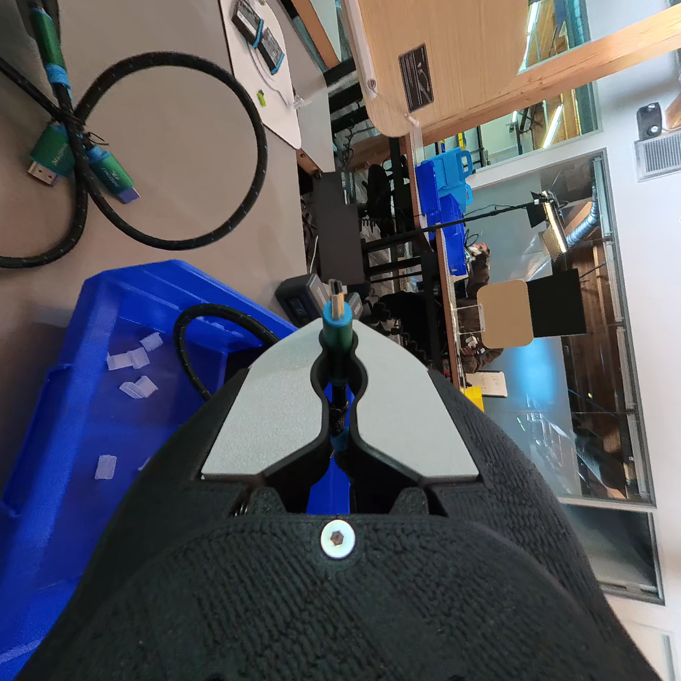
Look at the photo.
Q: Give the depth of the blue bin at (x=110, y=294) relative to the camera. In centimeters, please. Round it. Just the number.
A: 19
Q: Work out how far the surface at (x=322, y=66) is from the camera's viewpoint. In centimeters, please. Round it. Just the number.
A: 68
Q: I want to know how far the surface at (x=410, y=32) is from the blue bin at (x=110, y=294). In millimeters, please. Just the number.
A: 519
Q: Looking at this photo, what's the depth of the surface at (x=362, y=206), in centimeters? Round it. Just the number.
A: 229
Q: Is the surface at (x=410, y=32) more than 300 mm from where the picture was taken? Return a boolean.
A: true
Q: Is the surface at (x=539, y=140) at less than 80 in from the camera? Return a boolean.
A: false
